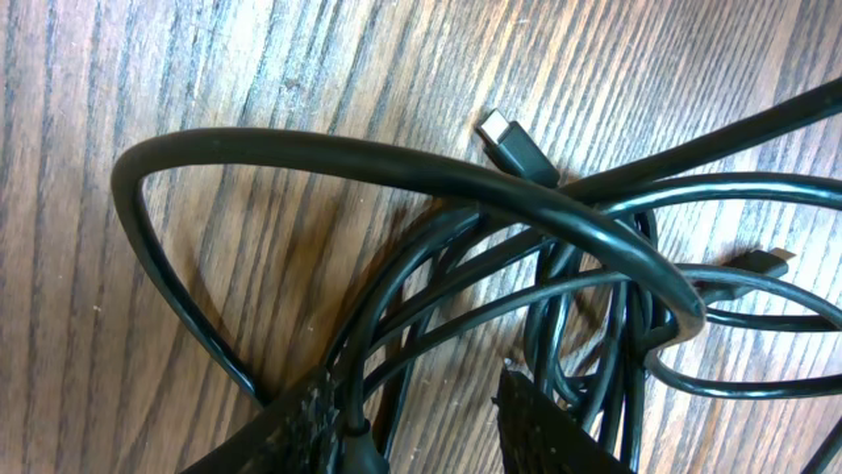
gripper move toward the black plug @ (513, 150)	right: 1.1 inches, up: 1.6 inches, forward: 2.0 inches
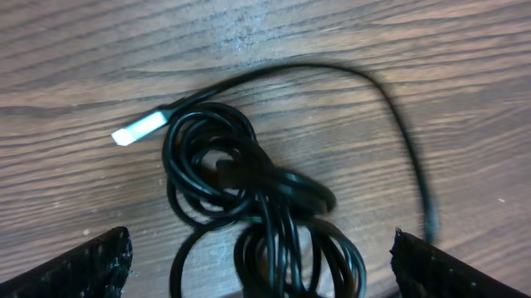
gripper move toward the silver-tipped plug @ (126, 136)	left: 3.1 inches, up: 0.5 inches, forward: 2.7 inches
